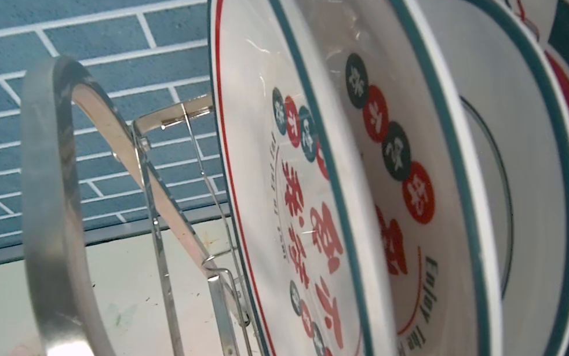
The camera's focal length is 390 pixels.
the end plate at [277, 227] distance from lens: 191 millimeters.
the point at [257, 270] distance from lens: 218 millimeters.
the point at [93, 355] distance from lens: 109 millimeters.
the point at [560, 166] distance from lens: 104 millimeters.
